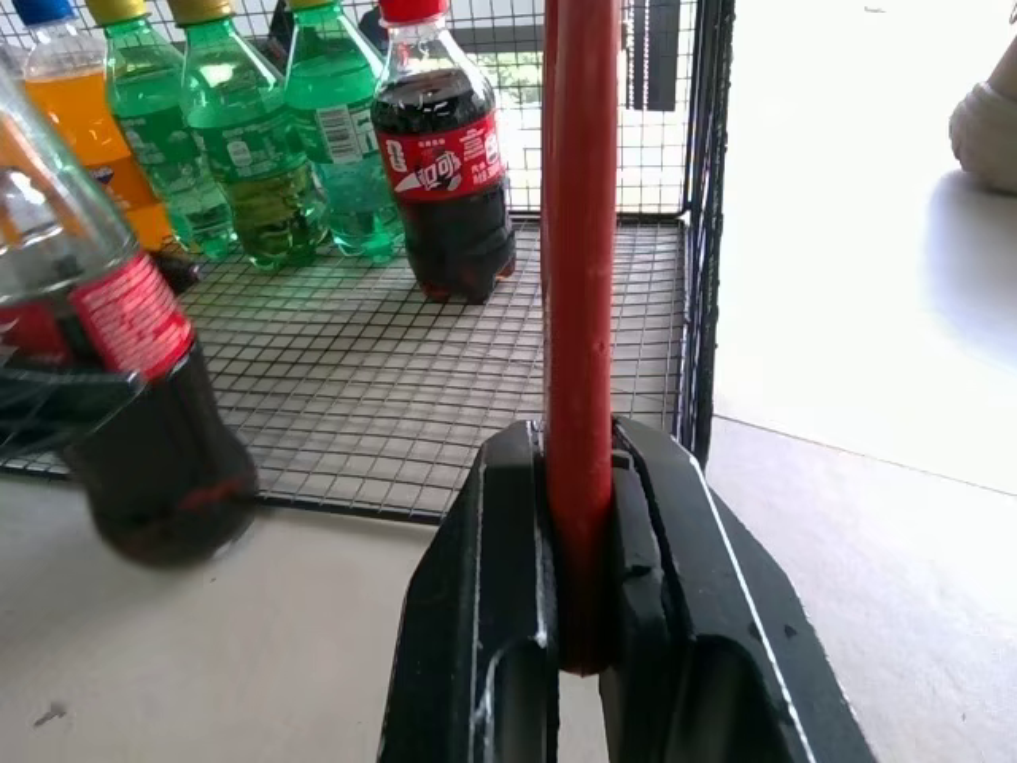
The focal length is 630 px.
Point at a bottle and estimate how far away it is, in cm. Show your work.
Position in the image: (433, 112)
Opposite edges: (383, 158), (496, 141)
Size in pixels = √((496 − 383)² + (158 − 141)²) = 114 px
Real size ≈ 5.5 cm
Depth = focal length × real size ÷ size in pixels = 630 × 5.5 ÷ 114 = 30.4 cm
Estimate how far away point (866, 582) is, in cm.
19.5
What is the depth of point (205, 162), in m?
0.391
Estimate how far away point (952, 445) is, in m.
0.234
